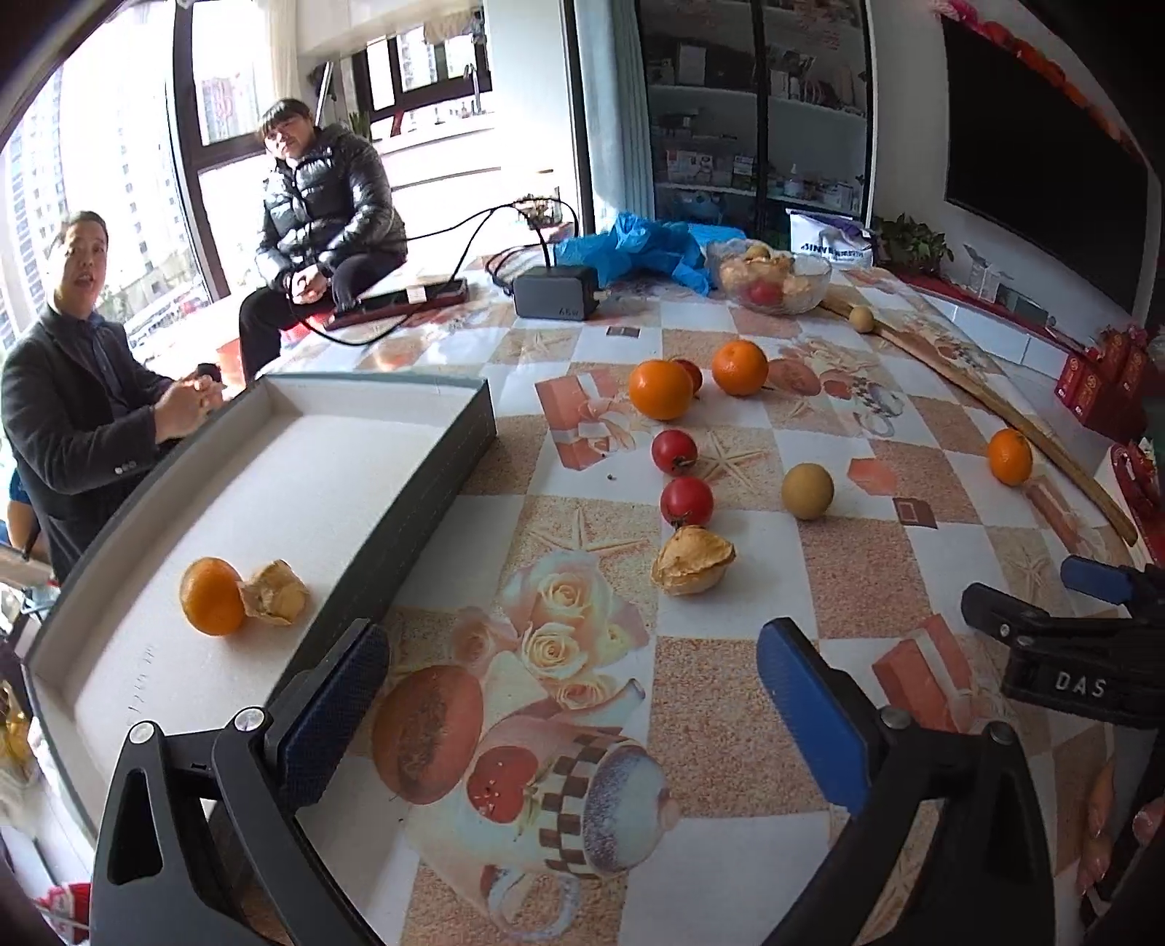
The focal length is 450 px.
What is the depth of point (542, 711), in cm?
13.7
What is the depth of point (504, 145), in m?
1.185
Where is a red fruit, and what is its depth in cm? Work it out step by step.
Position in the image: (673, 451)
Endpoints: (655, 464), (692, 438)
Apparent span = √((692 − 655)² + (464 − 438)²) = 45 px
True span ≈ 2.2 cm
Depth = focal length × true span / apparent span = 450 × 2.2 / 45 = 22.0 cm
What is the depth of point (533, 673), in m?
0.147
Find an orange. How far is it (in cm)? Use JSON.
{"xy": [212, 602], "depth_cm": 13.8}
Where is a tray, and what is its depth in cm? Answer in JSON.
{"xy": [333, 474], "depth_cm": 23.2}
